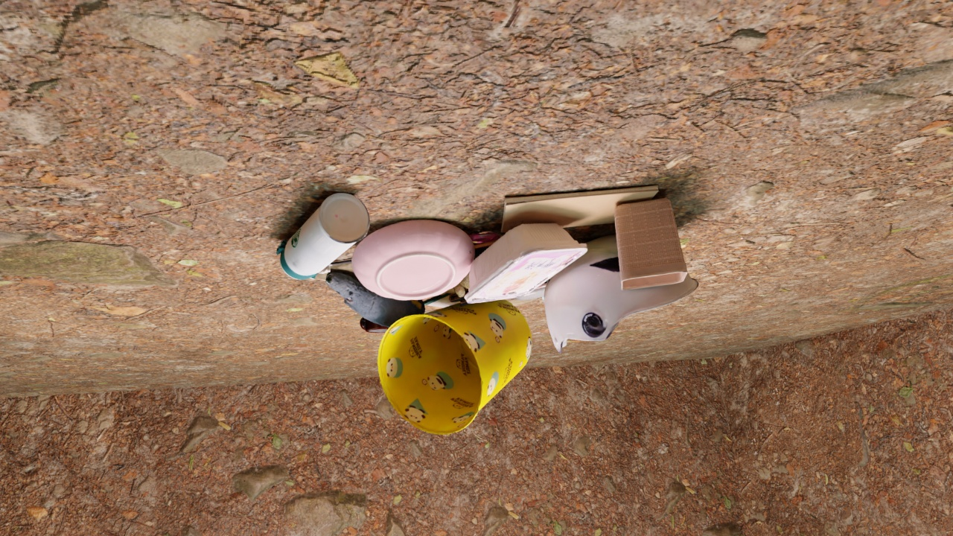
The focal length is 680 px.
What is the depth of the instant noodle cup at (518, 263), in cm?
104.2
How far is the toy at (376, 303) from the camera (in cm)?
136.1
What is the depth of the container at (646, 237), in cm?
97.9
